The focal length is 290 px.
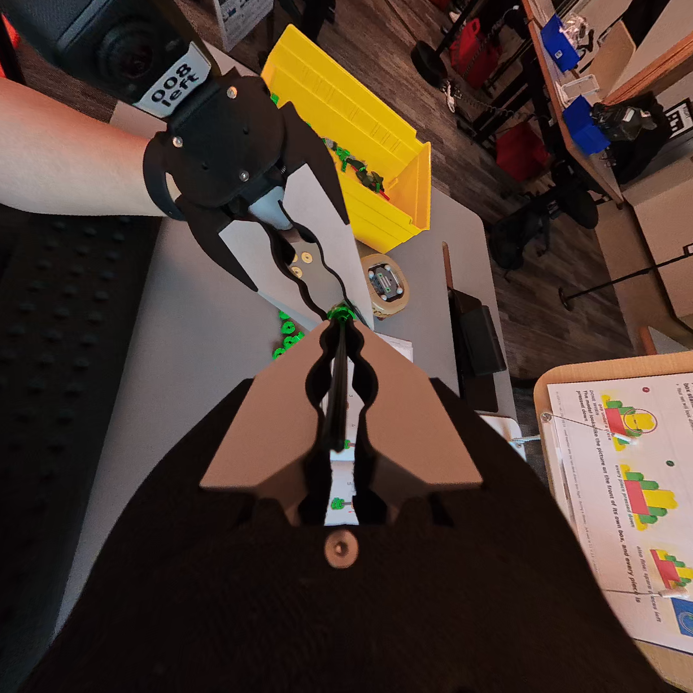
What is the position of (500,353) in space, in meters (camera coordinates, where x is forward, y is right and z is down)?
(0.540, 0.285, 0.014)

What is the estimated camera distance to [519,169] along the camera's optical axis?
9.436 feet

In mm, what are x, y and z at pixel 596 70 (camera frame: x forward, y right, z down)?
(1746, 1503, -1655)

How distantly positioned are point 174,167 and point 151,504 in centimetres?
18.0

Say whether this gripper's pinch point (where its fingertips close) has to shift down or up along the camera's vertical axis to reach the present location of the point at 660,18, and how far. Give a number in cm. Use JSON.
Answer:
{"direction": "up", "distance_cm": 417.3}

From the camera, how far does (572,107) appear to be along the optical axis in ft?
5.442

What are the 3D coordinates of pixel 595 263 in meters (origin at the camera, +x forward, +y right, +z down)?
(3.704, 3.171, -1.055)

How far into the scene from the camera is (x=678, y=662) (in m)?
0.296

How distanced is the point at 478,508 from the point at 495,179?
341.6 cm

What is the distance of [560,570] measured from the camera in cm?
5.1

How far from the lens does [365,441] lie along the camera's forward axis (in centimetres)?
7.4

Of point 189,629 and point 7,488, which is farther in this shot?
point 7,488

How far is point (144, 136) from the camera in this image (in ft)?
1.186

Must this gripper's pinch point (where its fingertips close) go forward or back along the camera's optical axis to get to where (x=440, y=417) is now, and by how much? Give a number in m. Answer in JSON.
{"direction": "back", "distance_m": 0.073}

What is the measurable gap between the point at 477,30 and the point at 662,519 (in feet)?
13.213

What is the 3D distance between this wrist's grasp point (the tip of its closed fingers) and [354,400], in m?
0.273

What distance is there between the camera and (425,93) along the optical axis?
8.010ft

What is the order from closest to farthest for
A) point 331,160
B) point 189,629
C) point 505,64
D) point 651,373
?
point 189,629 → point 331,160 → point 651,373 → point 505,64

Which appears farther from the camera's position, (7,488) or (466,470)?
(7,488)

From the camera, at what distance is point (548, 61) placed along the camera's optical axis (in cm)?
190.1

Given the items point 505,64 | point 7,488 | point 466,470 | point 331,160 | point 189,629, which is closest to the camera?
point 189,629

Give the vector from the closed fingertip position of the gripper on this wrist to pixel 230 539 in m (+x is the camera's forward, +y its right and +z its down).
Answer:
(-0.102, -0.019, 0.047)

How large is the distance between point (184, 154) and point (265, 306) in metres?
0.227

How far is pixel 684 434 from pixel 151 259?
0.641 m

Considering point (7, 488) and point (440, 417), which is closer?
point (440, 417)

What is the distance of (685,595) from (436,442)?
0.468m

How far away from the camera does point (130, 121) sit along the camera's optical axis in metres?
0.357
